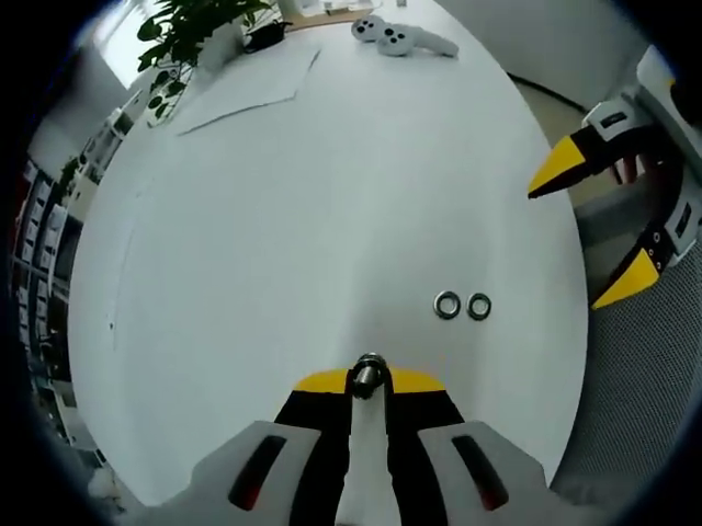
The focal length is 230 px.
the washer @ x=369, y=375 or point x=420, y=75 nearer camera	washer @ x=369, y=375
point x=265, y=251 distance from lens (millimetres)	179
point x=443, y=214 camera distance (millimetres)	172
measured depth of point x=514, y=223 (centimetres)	16.5
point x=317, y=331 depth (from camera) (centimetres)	15.9
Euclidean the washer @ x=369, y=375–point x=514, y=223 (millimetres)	165
